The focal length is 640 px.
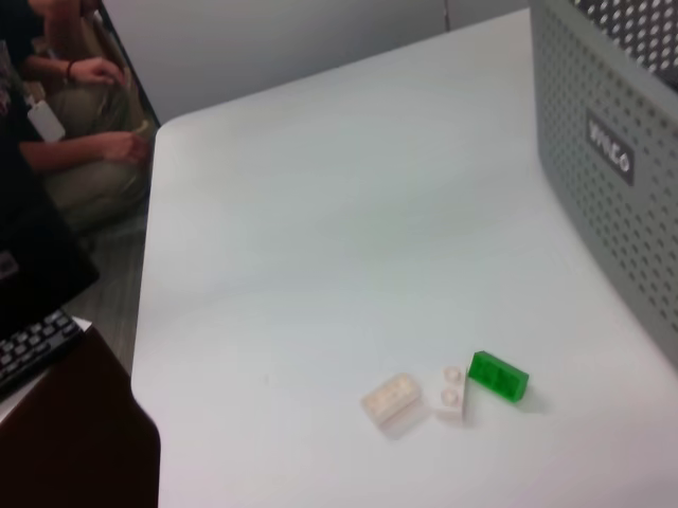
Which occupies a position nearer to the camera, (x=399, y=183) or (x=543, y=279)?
(x=543, y=279)

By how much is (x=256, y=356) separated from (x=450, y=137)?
0.264 metres

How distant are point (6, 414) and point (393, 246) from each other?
20.39 inches

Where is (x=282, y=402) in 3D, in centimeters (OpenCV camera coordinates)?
(-3.9, 9.0, 39.7)

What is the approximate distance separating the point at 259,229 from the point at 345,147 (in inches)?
4.76

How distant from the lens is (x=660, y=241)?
31.9 centimetres

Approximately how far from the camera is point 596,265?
1.351 ft

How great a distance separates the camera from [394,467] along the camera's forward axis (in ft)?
1.143

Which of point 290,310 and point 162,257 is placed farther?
point 162,257

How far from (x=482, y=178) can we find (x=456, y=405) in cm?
21.2

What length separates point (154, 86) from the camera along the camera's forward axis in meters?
0.856

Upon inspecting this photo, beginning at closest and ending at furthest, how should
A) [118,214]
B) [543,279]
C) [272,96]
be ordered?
1. [543,279]
2. [272,96]
3. [118,214]

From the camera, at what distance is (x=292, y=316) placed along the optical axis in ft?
1.472

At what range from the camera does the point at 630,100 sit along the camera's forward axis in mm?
299

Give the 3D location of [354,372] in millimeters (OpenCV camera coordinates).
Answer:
(5, 71, 401)

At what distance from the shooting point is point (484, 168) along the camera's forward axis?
1.697 ft

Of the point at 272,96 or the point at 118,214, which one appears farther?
the point at 118,214

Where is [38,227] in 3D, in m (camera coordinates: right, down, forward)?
(-0.302, -0.031, 0.638)

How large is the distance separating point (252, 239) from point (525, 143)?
23.7 centimetres

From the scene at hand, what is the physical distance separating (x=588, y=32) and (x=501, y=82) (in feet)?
0.938

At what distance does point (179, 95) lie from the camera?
86.3 cm

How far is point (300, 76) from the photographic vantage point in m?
0.839

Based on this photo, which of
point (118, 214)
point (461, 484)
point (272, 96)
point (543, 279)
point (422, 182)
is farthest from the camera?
point (118, 214)
